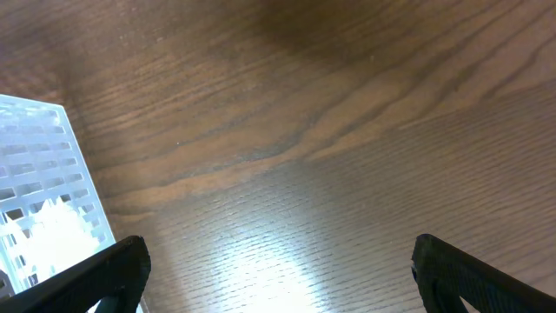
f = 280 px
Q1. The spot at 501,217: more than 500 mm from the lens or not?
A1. no

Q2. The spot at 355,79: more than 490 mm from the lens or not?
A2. no

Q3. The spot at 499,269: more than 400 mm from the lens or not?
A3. no

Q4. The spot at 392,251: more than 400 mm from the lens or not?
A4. no

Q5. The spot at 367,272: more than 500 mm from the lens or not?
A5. no

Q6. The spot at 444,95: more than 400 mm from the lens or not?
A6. no

